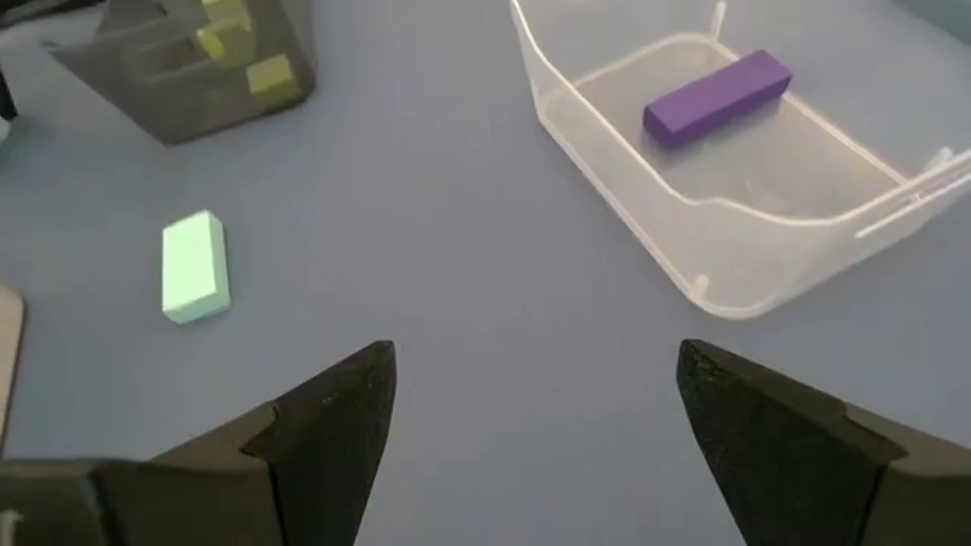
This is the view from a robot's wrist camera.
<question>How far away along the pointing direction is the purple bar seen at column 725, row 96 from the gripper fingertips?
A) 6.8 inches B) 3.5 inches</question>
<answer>A) 6.8 inches</answer>
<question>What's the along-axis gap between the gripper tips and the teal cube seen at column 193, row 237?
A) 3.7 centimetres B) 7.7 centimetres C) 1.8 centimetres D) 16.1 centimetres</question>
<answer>D) 16.1 centimetres</answer>
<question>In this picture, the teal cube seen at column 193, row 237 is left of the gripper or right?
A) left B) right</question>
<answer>A) left</answer>
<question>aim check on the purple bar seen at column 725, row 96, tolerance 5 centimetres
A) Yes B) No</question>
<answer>B) No</answer>
